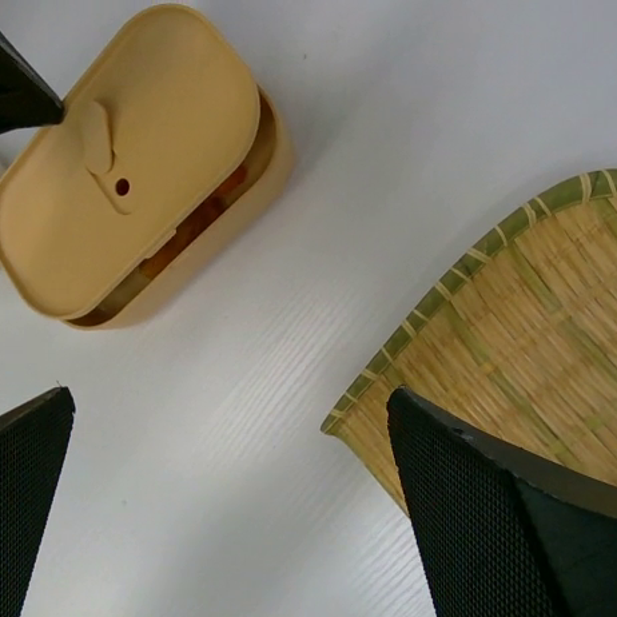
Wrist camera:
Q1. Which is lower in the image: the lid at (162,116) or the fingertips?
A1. The fingertips.

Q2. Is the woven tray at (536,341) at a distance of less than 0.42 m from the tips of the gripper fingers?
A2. Yes.

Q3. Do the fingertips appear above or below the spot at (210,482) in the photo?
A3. Above.

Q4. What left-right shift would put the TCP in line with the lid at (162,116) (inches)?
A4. Left 1.5 in.

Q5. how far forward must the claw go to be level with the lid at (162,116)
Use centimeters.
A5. 18.5 cm.

